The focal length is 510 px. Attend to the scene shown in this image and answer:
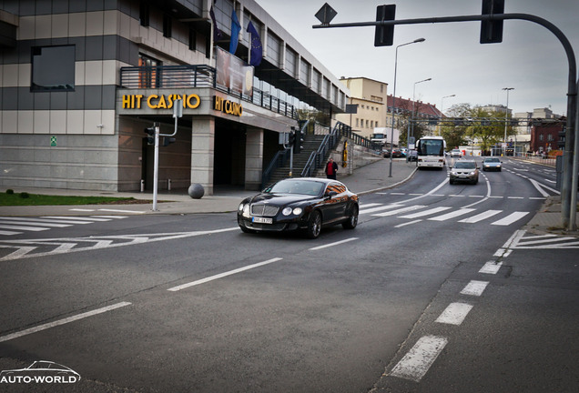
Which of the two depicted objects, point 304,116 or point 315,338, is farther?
point 304,116

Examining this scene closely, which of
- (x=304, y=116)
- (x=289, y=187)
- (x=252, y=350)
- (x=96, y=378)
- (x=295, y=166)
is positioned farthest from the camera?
(x=304, y=116)

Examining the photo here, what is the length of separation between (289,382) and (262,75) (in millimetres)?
42135

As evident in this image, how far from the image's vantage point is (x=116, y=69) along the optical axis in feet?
84.9

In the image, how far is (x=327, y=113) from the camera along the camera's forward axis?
64.4 m

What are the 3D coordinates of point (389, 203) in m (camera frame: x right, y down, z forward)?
(4.84, 0.33, 25.02)

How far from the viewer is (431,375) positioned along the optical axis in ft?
13.6

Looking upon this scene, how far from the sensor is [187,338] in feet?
16.0

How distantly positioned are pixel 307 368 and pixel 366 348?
0.78 metres

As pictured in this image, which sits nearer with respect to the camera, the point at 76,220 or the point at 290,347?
the point at 290,347

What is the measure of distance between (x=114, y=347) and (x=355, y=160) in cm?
4620

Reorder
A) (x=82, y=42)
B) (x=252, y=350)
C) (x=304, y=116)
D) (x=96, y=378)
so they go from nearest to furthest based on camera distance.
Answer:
(x=96, y=378), (x=252, y=350), (x=82, y=42), (x=304, y=116)

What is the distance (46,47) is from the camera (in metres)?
27.4

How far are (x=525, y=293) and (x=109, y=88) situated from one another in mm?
23615

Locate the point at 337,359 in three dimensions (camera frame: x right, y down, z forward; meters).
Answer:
(0.41, 1.41, 4.44)

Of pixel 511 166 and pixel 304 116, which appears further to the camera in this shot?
pixel 511 166

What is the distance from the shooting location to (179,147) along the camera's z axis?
3269 cm

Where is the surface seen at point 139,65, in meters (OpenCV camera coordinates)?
(-8.07, -7.09, 27.73)

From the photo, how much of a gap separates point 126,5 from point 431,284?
78.2 feet

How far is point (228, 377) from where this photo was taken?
3.99m

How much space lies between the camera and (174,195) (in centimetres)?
2658

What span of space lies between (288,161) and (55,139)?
14638 mm

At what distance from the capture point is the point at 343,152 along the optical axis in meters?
42.2
